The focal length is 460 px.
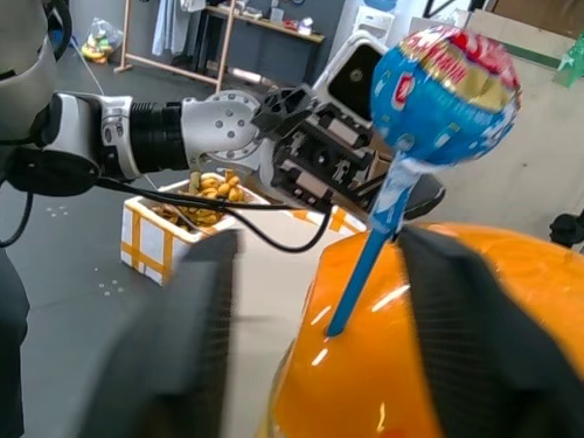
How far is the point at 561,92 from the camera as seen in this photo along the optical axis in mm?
835

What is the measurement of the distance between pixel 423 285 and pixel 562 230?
95.0 cm

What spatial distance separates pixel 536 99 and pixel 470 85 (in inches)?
34.24

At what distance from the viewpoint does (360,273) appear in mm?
134

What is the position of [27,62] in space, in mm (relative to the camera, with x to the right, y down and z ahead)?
(-154, -91, 265)

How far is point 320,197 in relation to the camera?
0.981 ft

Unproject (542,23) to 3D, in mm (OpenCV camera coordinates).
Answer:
(471, -367, 839)

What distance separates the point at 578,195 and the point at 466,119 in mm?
933

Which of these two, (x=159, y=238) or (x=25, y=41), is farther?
(x=159, y=238)

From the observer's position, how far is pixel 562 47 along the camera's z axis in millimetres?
812

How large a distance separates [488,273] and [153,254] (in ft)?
4.455

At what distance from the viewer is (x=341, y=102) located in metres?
0.284

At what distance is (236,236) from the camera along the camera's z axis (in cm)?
10.0

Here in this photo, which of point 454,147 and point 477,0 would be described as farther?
point 477,0

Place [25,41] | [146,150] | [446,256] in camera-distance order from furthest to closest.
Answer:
[146,150] > [25,41] > [446,256]

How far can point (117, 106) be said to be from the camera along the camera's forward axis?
0.351 metres

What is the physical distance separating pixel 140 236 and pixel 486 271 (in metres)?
1.367

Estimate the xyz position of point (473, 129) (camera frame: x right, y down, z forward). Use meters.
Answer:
(0.045, -0.022, 0.113)

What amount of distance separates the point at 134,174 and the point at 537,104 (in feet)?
2.576

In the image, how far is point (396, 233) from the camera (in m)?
0.125

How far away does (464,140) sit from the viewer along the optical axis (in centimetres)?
11.4

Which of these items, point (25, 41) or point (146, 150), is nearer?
point (25, 41)

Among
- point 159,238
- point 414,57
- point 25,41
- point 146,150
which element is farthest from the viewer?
point 159,238
